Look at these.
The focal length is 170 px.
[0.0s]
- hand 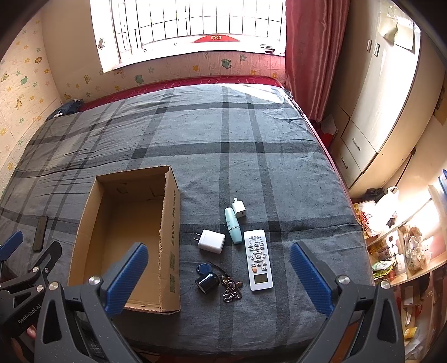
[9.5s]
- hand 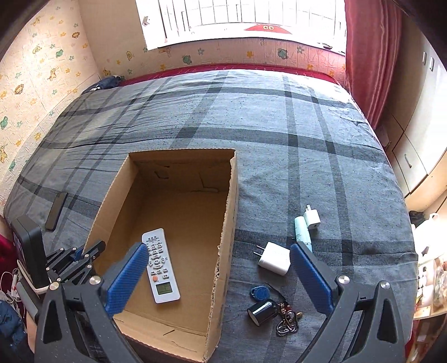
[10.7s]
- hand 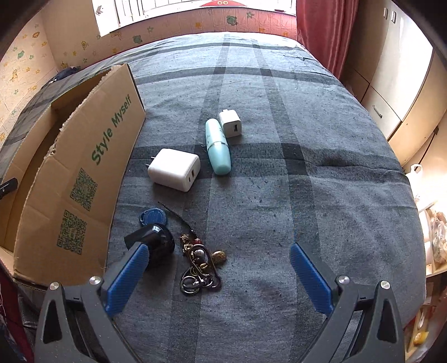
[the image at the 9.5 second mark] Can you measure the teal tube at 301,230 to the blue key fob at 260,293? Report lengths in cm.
12.9 centimetres
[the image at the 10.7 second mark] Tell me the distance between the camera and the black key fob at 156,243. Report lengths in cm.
13.6 centimetres
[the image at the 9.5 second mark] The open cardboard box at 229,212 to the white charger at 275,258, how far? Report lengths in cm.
11.6 centimetres
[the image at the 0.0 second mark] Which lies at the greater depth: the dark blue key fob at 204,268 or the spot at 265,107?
the spot at 265,107
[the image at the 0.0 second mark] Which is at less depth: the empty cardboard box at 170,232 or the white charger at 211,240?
the empty cardboard box
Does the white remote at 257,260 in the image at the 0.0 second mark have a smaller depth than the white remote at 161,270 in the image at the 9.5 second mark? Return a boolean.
false
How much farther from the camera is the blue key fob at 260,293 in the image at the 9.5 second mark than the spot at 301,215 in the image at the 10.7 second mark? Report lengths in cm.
7.5 centimetres
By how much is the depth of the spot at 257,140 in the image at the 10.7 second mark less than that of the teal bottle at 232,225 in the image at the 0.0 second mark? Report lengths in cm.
15.9 centimetres
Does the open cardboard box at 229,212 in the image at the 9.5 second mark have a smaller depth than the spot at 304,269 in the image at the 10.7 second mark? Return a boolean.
false
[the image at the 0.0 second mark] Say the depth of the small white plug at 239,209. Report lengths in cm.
39.8 centimetres
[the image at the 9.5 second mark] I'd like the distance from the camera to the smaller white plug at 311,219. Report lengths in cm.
28.0 centimetres
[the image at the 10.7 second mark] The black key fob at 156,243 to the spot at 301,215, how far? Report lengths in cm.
14.3 centimetres
